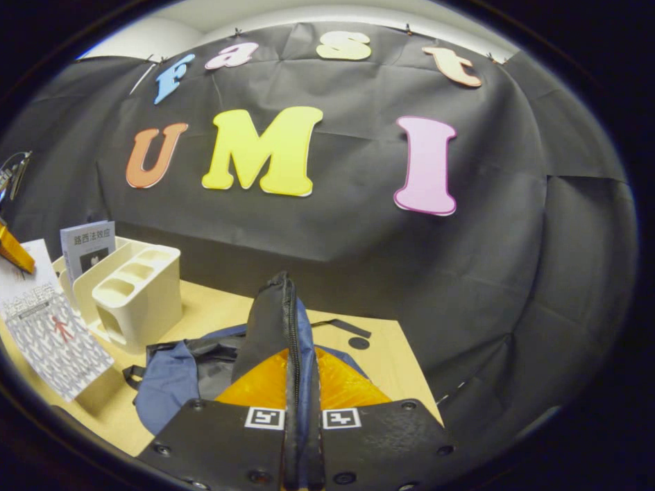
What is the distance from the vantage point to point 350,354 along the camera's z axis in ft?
1.523

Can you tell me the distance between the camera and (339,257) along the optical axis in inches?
23.13

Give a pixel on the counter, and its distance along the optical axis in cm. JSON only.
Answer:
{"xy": [193, 313], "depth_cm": 50.3}

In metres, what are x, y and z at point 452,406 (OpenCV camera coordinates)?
(0.534, 0.684, 0.567)

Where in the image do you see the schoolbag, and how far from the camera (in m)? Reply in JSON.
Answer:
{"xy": [275, 330], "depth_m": 0.152}

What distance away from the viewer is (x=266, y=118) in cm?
57.9

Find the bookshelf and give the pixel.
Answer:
(125, 291)

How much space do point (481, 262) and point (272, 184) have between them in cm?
63.4

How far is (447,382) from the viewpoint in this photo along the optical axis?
60.0 cm

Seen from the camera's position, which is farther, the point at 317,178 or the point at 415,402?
the point at 317,178

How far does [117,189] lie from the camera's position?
0.684 m

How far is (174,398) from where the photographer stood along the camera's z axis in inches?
7.92

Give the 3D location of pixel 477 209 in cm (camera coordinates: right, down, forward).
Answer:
(40.8, -12.2, 51.7)

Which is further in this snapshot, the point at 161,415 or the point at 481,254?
the point at 481,254

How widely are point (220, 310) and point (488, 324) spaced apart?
2.652 ft

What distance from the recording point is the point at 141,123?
0.644 m

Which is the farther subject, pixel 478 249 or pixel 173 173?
pixel 173 173

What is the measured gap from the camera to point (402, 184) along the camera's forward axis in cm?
52.8

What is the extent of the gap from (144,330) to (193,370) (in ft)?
0.452

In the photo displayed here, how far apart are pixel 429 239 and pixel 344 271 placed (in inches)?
9.70
